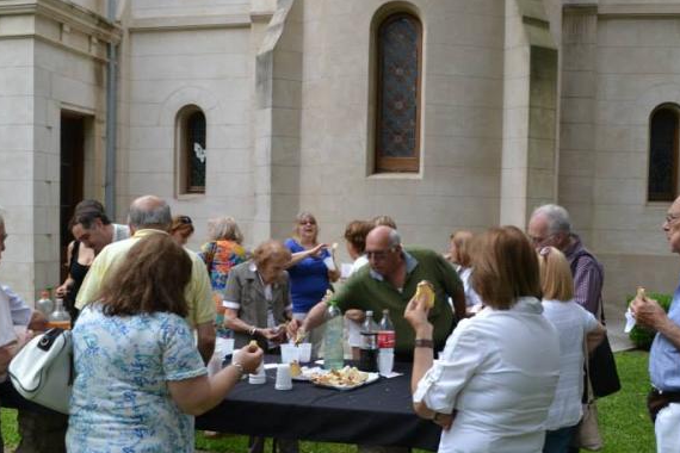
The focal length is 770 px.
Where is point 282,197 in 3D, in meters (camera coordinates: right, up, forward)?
(-0.91, 0.46, 12.19)

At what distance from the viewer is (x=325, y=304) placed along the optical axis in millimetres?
5292

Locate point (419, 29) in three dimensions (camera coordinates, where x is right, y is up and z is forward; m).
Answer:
(1.21, 3.00, 11.80)

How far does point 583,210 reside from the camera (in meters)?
14.3

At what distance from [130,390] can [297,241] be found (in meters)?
5.28

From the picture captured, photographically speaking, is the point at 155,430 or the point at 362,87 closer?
the point at 155,430

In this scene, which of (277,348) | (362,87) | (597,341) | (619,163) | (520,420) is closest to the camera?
(520,420)

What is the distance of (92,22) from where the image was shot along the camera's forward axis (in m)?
14.1

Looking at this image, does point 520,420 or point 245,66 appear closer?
point 520,420

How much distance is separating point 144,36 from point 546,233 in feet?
39.3

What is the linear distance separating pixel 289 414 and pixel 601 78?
12055 mm

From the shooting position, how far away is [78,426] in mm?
3189

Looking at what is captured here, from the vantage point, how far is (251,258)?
6158 millimetres

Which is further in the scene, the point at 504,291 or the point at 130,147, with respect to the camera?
the point at 130,147

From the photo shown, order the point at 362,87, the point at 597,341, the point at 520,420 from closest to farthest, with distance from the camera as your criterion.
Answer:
the point at 520,420, the point at 597,341, the point at 362,87

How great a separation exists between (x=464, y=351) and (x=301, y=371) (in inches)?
85.7

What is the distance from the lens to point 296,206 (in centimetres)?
1230

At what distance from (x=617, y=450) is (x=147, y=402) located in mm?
5091

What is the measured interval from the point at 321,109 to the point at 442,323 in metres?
7.50

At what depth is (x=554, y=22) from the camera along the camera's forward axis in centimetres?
1261

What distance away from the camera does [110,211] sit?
14882 mm

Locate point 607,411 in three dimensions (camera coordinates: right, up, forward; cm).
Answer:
(286, -198, 806)

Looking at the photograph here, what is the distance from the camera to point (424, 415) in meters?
2.97
